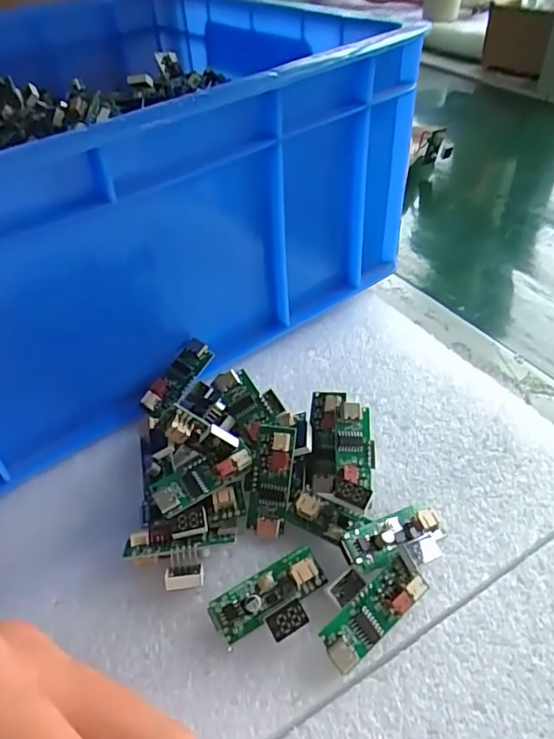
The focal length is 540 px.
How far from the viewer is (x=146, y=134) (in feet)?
0.558

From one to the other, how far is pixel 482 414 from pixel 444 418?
0.054 ft

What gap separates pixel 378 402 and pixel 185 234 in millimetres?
111

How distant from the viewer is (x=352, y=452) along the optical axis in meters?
0.204

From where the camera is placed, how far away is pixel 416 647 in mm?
166

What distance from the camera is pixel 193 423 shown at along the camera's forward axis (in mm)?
204

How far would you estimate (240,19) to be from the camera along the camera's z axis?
0.329 m

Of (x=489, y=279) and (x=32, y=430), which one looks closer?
(x=32, y=430)

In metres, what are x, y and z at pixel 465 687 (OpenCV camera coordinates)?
(0.055, 0.092, 0.157)

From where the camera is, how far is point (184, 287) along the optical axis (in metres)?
0.246

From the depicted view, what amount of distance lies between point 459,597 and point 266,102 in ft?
0.601

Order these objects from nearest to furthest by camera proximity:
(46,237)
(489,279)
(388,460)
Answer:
(46,237), (388,460), (489,279)

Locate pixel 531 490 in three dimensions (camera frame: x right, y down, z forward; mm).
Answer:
(96, 46, 205)

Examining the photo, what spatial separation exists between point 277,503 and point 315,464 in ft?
0.073

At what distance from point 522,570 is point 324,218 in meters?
0.179

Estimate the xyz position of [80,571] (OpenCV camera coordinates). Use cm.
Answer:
(-6.9, 7.1, 19.0)

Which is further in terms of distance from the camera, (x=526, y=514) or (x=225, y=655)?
(x=526, y=514)

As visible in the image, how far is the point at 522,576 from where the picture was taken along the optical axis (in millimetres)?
180

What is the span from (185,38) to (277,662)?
1.282 feet

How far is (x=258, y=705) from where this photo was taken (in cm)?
15.7

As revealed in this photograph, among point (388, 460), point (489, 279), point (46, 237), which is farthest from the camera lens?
point (489, 279)

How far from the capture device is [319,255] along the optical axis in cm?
28.6

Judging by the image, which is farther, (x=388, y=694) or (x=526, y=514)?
(x=526, y=514)
